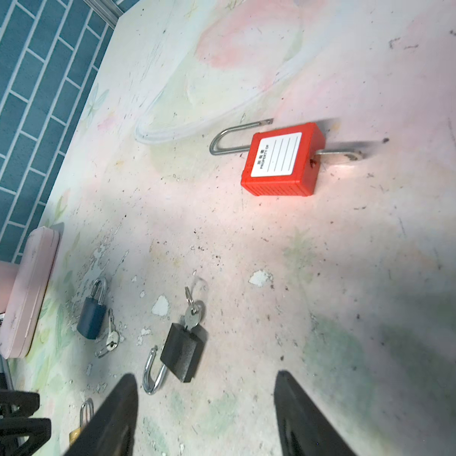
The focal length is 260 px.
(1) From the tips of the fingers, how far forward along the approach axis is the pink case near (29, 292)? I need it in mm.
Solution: 275 millimetres.
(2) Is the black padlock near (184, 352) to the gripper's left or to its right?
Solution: Left.
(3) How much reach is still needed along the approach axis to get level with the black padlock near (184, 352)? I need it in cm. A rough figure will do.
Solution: 7 centimetres.
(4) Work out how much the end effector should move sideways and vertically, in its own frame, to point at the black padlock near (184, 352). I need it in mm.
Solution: 11 millimetres to the left, 64 millimetres down.
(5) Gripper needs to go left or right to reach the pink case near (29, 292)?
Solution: Left.
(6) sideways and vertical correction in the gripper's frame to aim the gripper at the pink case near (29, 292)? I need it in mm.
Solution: 276 millimetres to the left, 171 millimetres down.
